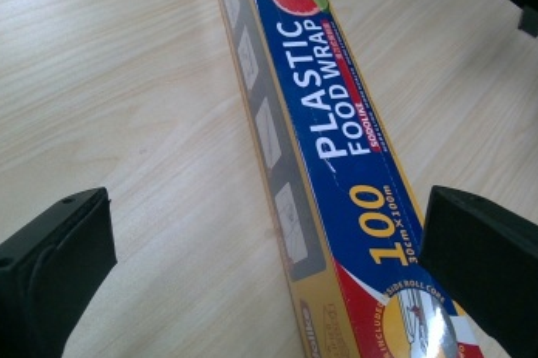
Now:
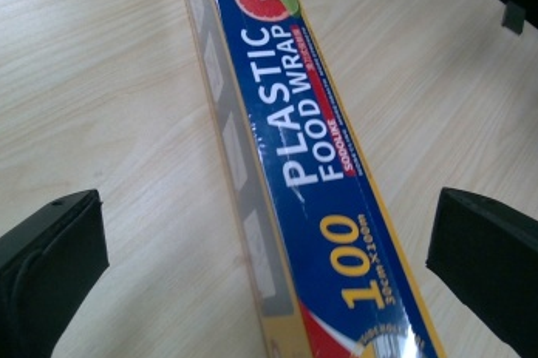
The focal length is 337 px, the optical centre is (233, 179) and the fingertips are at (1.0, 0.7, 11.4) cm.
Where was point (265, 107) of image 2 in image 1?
[299, 90]
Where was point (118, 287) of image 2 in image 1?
[161, 251]
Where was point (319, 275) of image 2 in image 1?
[349, 235]
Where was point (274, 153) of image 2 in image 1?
[308, 129]
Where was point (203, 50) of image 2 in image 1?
[237, 44]
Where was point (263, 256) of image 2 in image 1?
[295, 224]
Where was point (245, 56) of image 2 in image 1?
[280, 45]
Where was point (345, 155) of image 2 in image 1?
[371, 133]
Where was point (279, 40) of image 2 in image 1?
[310, 33]
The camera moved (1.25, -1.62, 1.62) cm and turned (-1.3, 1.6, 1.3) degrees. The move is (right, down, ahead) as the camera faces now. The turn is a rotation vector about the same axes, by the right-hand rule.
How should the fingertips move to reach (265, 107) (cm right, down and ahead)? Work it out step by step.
Match in image 1: (299, 90)
Lens distortion: small
Without the rotation = (299, 90) rotated by (1.3, -1.6, -1.3) degrees = (288, 81)
Disparity in y = 81 - 107 = -26 px
Pixels from centre = 81 - 179 = -98 px
Depth = (focal length × move down - pixels from centre × move ahead) / disparity = (337 × (-1.62) - (-98) × 1.62) / (-26) = (-545.94 - (-158.76)) / (-26) = -387.18 / (-26) = 14.9 cm
Right of the camera = (x - centre x) × depth / focal length = (265 - 233) × 14.9 / 337 = 1.4 cm
Down from the camera = (y - centre y) × depth / focal length = (107 - 179) × 14.9 / 337 = -3.2 cm
Offset = (right, down, depth) - fingertips = (1.4, -3.2, 14.9) - (1.0, 0.7, 11.4) = (0.4, -3.9, 3.5) cm
Between the fingers? no
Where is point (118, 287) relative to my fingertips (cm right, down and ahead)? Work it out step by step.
Match in image 1: (161, 251)
Lens distortion: small
Without the rotation = (161, 251) rotated by (1.3, -1.6, -1.3) degrees = (153, 245)
Disparity in y = 245 - 287 = -42 px
Pixels from centre = 245 - 179 = 66 px
Depth = (focal length × move down - pixels from centre × move ahead) / disparity = (337 × (-1.62) - 66 × 1.62) / (-42) = (-545.94 - 106.92) / (-42) = -652.86 / (-42) = 15.5 cm
Right of the camera = (x - centre x) × depth / focal length = (118 - 233) × 15.5 / 337 = -5.3 cm
Down from the camera = (y - centre y) × depth / focal length = (287 - 179) × 15.5 / 337 = 5.0 cm
Offset = (right, down, depth) - fingertips = (-5.3, 5.0, 15.5) - (1.0, 0.7, 11.4) = (-6.3, 4.3, 4.1) cm
Between the fingers? no
